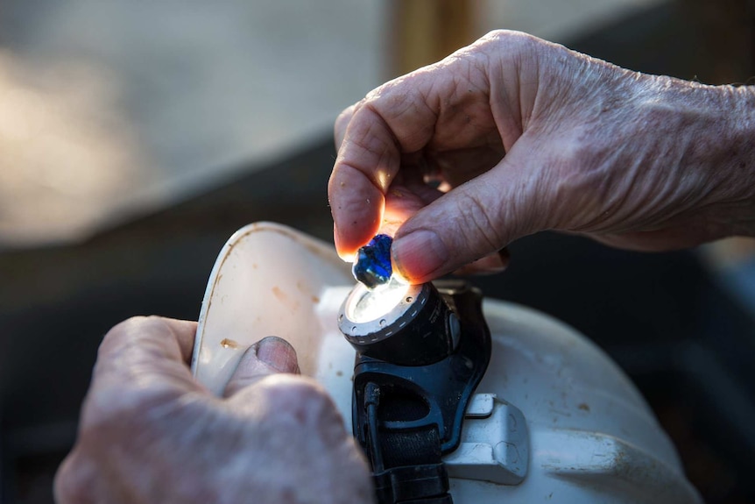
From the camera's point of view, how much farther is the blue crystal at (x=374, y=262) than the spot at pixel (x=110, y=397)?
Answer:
7.9 centimetres
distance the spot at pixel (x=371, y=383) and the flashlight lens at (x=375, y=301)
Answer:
3.6 centimetres
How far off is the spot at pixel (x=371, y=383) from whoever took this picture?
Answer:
40.6 centimetres
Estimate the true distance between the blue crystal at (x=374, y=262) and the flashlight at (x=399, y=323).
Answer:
3.3 centimetres
